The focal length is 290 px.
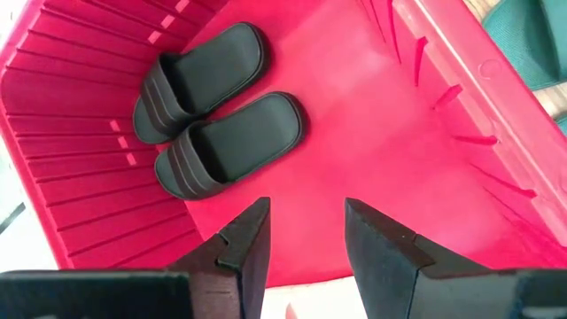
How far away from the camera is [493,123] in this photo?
0.141m

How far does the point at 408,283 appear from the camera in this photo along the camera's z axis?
6.2cm

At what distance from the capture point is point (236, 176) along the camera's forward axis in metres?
0.412

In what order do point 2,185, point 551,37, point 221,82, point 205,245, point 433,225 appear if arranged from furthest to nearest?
point 2,185
point 221,82
point 433,225
point 551,37
point 205,245

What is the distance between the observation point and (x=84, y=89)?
418mm

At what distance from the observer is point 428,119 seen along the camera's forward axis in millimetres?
328

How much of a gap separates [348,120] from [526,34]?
19.1 cm

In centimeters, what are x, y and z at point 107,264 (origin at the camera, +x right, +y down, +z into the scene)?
(-21.5, 12.3, 34.3)

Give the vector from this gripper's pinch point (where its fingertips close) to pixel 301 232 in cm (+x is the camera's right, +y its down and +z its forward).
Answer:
(1.3, 8.0, 29.7)

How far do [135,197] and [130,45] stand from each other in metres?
0.216

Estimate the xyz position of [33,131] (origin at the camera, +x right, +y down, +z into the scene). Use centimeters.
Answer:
(-31.9, -3.9, 35.9)

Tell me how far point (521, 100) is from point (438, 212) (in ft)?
0.747

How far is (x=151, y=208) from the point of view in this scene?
0.431 meters

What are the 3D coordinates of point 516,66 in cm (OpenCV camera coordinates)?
(22.5, -9.4, 27.6)

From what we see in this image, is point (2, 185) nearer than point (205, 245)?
No

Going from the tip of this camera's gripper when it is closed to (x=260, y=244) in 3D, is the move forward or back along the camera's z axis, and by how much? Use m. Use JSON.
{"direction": "back", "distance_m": 0.031}

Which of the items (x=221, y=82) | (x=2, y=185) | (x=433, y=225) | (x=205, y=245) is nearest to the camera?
(x=205, y=245)

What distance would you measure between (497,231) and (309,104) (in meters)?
0.263

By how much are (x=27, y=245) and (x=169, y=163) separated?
9.643ft

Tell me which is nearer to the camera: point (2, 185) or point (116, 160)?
point (116, 160)

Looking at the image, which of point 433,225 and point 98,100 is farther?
point 98,100

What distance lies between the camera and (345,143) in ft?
1.214

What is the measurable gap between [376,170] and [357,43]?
159mm

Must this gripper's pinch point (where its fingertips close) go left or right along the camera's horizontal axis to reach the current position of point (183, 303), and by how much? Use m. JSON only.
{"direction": "left", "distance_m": 0.023}

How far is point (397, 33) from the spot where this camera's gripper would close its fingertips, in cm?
16.1

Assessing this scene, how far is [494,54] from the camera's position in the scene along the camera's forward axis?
0.136 m

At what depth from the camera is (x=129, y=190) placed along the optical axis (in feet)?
1.371
